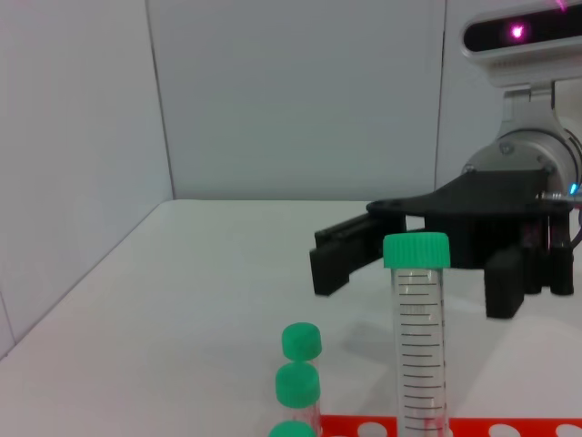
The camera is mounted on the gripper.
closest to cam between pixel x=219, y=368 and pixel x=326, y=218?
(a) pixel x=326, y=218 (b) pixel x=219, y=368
b
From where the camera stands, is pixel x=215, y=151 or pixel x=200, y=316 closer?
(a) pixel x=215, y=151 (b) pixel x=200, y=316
b
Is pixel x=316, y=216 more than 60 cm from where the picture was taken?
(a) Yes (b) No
a
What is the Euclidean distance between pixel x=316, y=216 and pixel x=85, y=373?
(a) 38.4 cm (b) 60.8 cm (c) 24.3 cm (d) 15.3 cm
a
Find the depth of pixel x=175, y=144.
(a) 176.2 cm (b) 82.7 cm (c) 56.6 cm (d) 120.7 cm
b
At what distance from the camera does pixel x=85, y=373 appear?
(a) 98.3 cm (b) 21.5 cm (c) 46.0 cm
c
